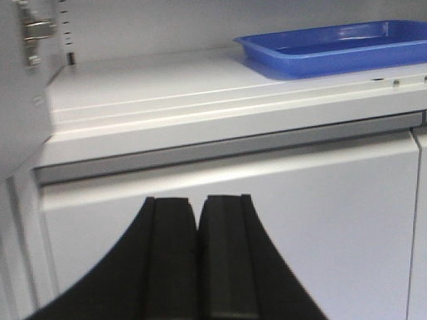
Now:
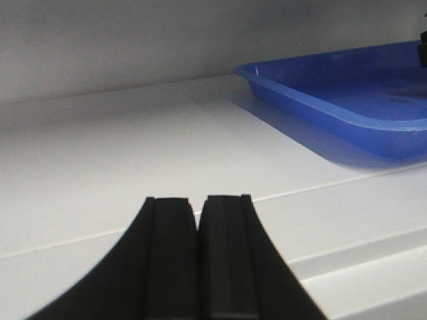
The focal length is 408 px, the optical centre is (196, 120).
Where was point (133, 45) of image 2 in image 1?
[172, 25]
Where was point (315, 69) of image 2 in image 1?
[290, 40]
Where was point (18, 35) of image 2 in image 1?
[101, 17]
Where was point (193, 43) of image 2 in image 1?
[213, 24]
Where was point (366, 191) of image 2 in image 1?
[277, 86]
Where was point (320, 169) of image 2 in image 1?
[262, 81]
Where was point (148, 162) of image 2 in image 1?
[177, 81]
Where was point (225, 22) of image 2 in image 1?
[235, 10]
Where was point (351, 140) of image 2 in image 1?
[283, 70]
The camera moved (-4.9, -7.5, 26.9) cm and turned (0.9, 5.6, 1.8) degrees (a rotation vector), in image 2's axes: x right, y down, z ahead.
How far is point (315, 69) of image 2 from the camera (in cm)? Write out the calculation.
In image 1: (290, 40)
Lens distortion: small
With the camera's turn undone = (290, 40) rotated by (-0.9, -5.6, -1.8) degrees = (246, 46)
Shift in x = 246 - 315 = -69 px
Pixels from centre = 246 - 196 = 50 px
Depth = (focal length × move right - pixels from centre × move ahead) / shift = (408 × (-4.9) - 50 × 26.9) / (-69) = (-1999.2 - 1345) / (-69) = -3344.2 / (-69) = 48.5 cm
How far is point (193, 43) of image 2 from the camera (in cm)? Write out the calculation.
In image 1: (213, 24)
Lens distortion: small
With the camera's turn undone = (213, 24) rotated by (-0.9, -5.6, -1.8) degrees = (170, 31)
Shift in x = 170 - 193 = -23 px
Pixels from centre = 170 - 196 = -26 px
Depth = (focal length × move right - pixels from centre × move ahead) / shift = (408 × (-4.9) - (-26) × 26.9) / (-23) = (-1999.2 - (-699.4)) / (-23) = -1299.8 / (-23) = 56.5 cm
